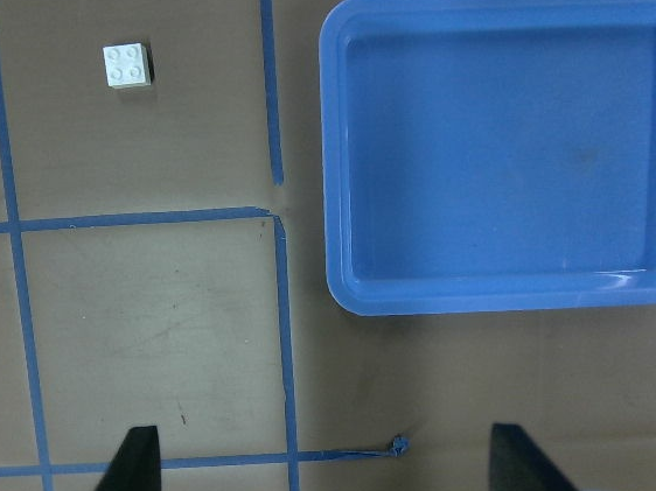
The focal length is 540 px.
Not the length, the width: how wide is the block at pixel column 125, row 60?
Approx. 38 millimeters.
